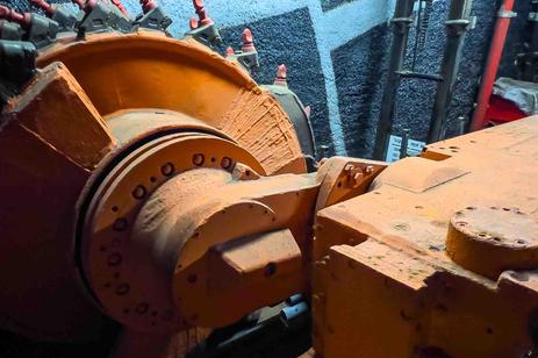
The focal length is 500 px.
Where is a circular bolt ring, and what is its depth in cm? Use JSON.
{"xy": [126, 220], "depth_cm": 131.6}
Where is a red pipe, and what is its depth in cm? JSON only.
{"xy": [501, 29], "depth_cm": 401.9}
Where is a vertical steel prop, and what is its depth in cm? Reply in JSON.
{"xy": [402, 19], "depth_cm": 324.4}
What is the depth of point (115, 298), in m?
1.336
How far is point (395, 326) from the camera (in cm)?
100.0
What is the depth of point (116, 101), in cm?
156.7
